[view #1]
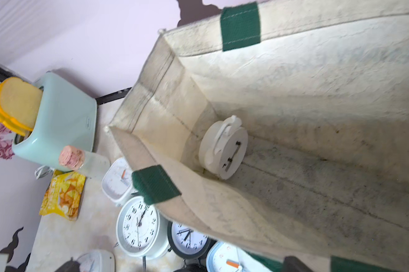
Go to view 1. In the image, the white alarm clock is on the left.
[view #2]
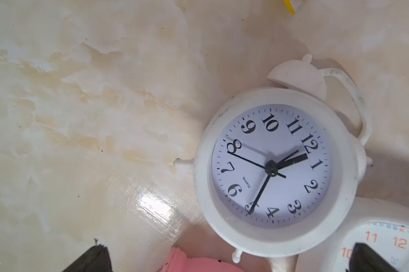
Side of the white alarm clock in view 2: right.
